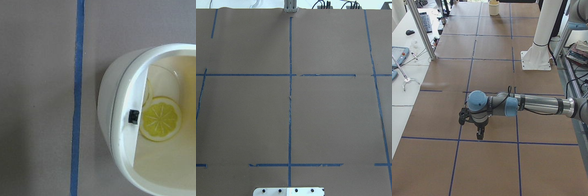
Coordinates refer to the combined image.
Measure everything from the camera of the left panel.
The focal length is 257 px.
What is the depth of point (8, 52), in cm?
34.3
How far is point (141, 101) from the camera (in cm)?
22.1
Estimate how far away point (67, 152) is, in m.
0.354
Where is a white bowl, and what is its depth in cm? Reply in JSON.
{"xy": [115, 109], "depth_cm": 21.9}
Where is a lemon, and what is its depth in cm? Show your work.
Pixel: (160, 119)
Opposite edges: (158, 141), (164, 97)
Apparent size = √((164 − 158)² + (141 − 97)²) = 44 px
Physical size ≈ 6.0 cm
Distance from the camera = focal length × physical size ÷ apparent size = 257 × 6.0 ÷ 44 = 35.0 cm
